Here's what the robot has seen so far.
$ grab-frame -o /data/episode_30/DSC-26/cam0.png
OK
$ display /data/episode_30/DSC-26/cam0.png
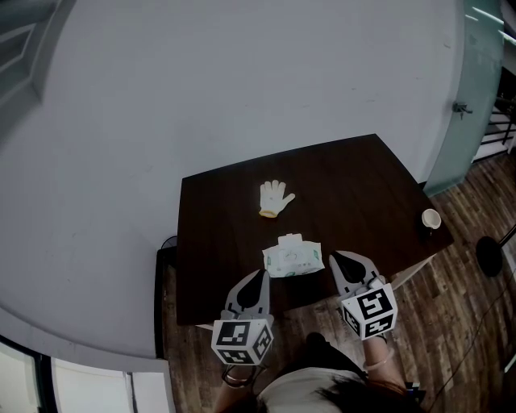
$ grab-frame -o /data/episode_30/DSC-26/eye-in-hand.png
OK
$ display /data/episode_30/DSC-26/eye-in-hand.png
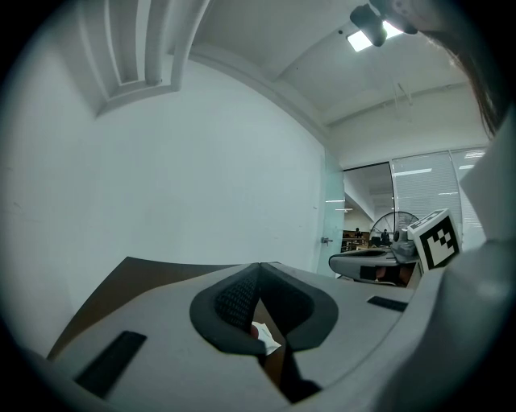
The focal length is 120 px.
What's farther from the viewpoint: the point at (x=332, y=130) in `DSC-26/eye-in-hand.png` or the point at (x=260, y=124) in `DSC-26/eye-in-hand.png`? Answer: point at (x=332, y=130) in `DSC-26/eye-in-hand.png`
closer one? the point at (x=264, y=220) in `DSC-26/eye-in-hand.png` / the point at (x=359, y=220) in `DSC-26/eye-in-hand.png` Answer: point at (x=264, y=220) in `DSC-26/eye-in-hand.png`
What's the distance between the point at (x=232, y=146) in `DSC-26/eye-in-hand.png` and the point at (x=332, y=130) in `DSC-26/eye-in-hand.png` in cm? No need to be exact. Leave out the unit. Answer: 283
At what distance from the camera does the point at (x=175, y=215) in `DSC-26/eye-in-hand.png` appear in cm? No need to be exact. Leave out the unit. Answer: 69
